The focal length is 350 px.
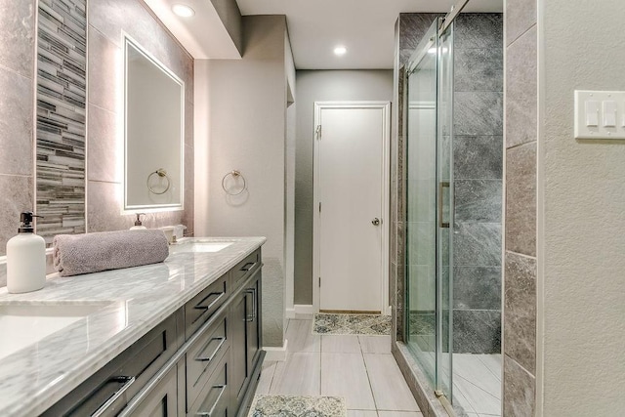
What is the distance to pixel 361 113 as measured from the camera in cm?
351

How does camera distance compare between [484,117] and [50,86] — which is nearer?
[50,86]

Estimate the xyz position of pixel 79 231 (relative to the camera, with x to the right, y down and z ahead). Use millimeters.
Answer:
(-909, 91, 1358)

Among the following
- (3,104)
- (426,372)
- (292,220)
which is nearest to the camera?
(3,104)

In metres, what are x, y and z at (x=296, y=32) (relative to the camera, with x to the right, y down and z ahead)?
(-0.13, -1.40, 2.78)

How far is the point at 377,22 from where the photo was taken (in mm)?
2623

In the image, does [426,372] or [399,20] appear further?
[399,20]

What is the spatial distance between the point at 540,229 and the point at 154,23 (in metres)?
2.11

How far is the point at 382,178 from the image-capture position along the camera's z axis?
3.50m

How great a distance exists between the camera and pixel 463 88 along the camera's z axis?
2451mm

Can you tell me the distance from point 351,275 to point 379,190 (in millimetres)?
910

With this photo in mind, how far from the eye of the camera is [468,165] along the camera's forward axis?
95.7 inches

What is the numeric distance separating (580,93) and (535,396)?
2.81 ft

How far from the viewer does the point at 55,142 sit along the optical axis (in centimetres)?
123

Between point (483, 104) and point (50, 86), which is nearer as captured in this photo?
point (50, 86)

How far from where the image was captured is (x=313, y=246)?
3.54 meters

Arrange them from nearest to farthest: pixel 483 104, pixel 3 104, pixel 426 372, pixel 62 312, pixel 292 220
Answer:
pixel 62 312 → pixel 3 104 → pixel 426 372 → pixel 483 104 → pixel 292 220

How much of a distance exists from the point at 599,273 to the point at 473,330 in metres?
1.63

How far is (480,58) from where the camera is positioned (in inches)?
96.1

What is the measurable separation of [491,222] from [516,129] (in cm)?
154

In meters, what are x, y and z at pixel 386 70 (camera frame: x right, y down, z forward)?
(0.74, -1.39, 3.52)

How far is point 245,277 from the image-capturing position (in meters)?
1.80

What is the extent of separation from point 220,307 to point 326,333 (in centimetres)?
191
